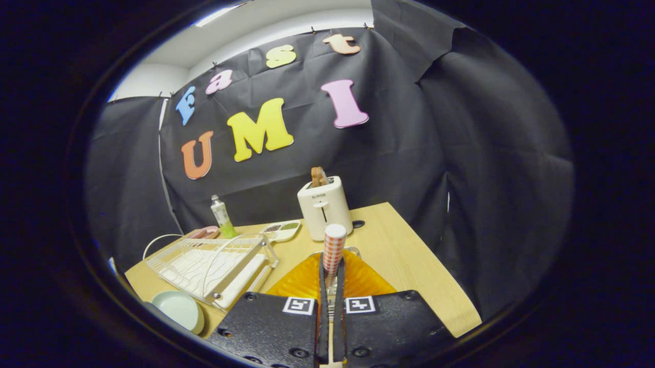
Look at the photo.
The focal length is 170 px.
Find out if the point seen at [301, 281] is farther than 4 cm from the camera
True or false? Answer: true
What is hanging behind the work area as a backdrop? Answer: Black fabric curtains
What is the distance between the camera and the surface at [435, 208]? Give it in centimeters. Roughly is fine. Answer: Somewhere near 74 cm.
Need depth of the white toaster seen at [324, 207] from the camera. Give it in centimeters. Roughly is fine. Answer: 41 cm or so.
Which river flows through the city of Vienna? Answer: The Danube flows through Vienna.
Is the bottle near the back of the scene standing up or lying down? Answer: Standing upright
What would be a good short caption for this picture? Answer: Gripper at a tabletop kitchen setup
